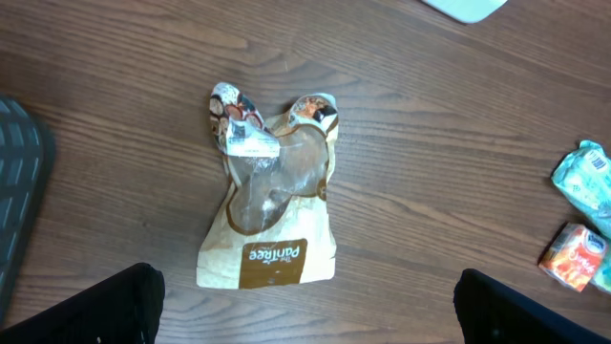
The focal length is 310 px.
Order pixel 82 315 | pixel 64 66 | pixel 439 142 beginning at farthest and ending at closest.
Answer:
pixel 439 142 → pixel 64 66 → pixel 82 315

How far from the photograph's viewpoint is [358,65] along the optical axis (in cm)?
35.5

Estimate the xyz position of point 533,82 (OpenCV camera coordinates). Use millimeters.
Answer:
(293, -117, 397)

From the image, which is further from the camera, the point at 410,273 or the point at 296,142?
the point at 410,273

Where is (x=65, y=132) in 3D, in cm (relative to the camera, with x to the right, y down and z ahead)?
(-24.3, -4.1, 30.9)

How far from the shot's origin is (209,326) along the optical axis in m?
0.35

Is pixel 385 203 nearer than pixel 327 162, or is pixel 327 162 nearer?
pixel 327 162

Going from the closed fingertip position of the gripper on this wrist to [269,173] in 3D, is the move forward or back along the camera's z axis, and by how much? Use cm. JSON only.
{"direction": "forward", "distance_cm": 21.4}

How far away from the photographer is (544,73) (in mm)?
399

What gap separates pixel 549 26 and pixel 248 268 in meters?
0.48

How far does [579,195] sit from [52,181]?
61.6cm

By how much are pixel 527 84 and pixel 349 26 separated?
0.807 feet

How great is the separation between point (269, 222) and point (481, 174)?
27.7 centimetres

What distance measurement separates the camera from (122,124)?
317 mm

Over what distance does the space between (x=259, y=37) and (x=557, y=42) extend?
383 millimetres

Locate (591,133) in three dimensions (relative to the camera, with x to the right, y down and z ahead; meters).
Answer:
(0.389, -0.054, 0.419)

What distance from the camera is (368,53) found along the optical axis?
356 mm

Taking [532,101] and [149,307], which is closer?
[149,307]

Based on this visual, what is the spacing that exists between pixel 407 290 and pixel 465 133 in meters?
0.21

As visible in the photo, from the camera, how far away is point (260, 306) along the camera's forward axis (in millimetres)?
357

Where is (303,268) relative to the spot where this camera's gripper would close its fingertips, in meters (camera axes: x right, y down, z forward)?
(-0.003, 0.072, 0.248)

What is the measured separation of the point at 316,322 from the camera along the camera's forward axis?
1.217 feet

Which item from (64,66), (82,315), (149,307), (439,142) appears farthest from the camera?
(439,142)

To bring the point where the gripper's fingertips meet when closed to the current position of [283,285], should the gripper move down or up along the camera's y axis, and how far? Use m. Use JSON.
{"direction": "down", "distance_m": 0.093}

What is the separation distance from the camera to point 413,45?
36.5cm

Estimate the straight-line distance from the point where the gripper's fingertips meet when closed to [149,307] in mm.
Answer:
47

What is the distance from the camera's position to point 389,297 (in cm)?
38.5
